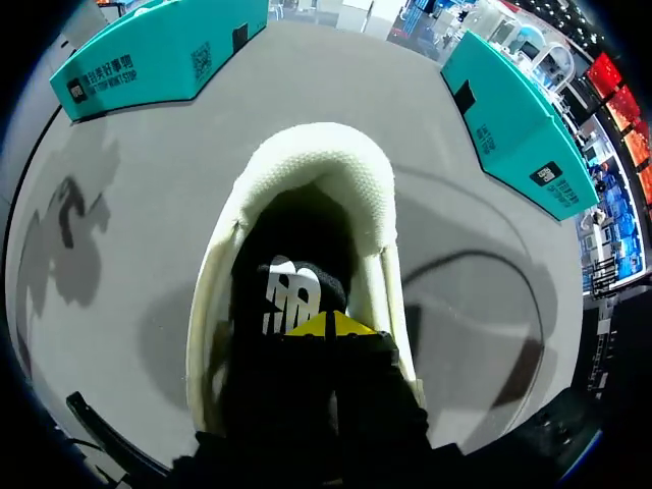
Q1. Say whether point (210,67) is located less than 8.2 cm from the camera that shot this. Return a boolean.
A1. false

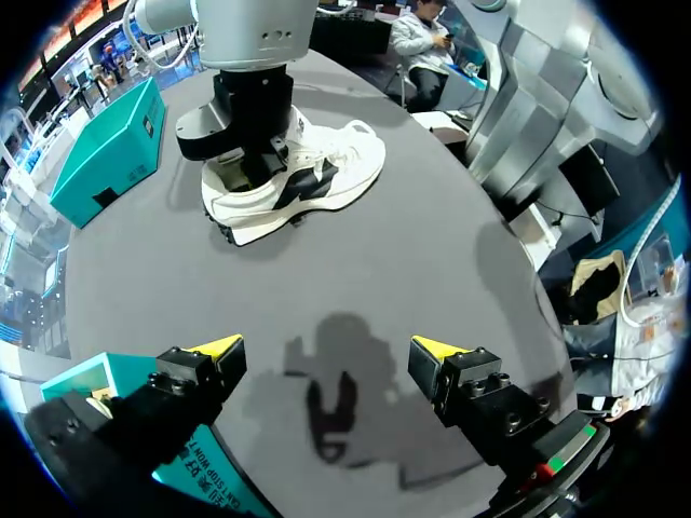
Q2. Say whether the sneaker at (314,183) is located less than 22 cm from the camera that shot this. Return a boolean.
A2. false

